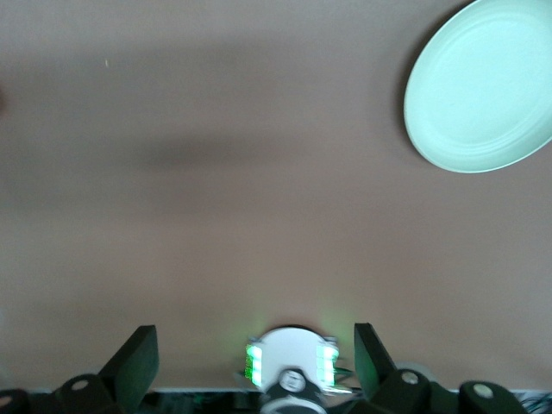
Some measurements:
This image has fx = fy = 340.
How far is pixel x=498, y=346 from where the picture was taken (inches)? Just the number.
28.3
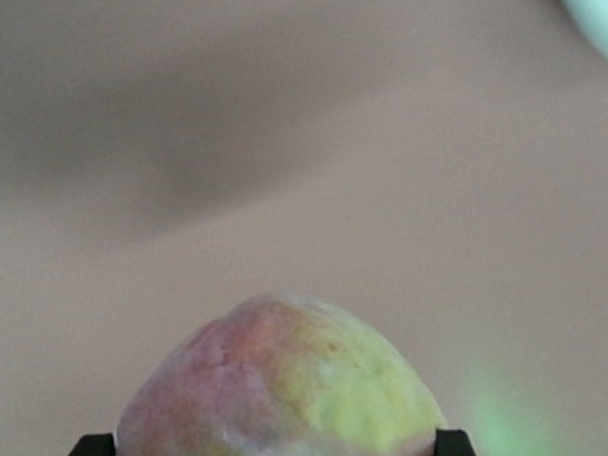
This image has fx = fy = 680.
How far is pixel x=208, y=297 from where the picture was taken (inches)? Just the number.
15.0
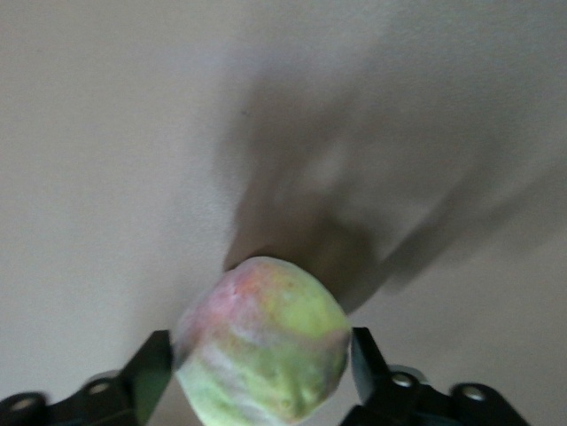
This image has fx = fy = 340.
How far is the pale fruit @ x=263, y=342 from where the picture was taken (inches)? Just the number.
4.8
